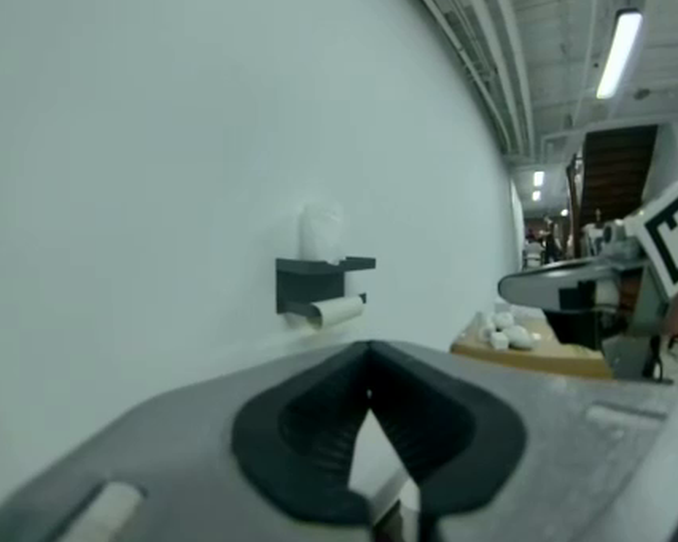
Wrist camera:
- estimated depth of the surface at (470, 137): 1326 millimetres
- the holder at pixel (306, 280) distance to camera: 418 millimetres
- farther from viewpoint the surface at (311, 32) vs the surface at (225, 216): the surface at (311, 32)
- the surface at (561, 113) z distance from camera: 1774 millimetres
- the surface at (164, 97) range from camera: 222 millimetres
